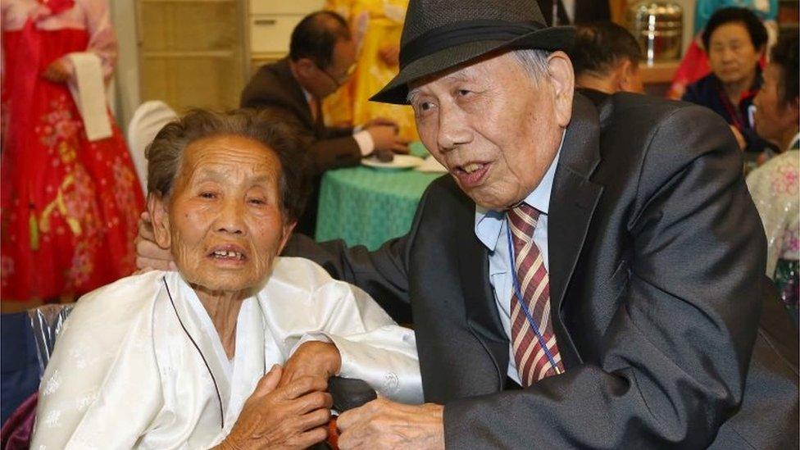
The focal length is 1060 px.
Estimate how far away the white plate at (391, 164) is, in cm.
421.9
